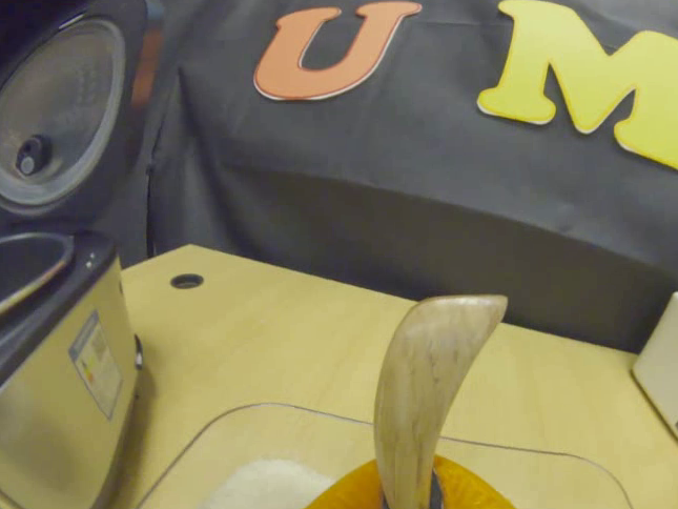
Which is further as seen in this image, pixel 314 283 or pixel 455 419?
pixel 314 283

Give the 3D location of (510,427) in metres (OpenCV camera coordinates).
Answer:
(0.160, 0.181, 0.259)

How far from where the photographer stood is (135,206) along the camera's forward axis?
918 millimetres

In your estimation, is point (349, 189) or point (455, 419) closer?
point (455, 419)

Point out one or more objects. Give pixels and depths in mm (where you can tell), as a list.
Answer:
- clear plastic container (580,492)
- light wooden table (287,329): 438 mm
- pale wooden spoon (423,398)

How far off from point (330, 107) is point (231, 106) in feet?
0.959

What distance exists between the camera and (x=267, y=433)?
25.0 cm

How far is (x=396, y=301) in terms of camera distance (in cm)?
54.8

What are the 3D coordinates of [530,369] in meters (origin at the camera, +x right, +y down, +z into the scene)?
(0.238, 0.156, 0.362)

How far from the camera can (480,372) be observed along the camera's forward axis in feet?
1.164

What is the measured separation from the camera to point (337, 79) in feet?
2.046

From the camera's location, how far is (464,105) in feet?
1.690

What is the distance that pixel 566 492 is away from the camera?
16.9 centimetres

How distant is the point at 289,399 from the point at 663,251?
591 millimetres

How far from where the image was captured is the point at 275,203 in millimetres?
744

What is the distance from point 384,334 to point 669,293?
0.487 m

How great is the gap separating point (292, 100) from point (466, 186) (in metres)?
0.426

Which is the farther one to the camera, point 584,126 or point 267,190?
point 267,190
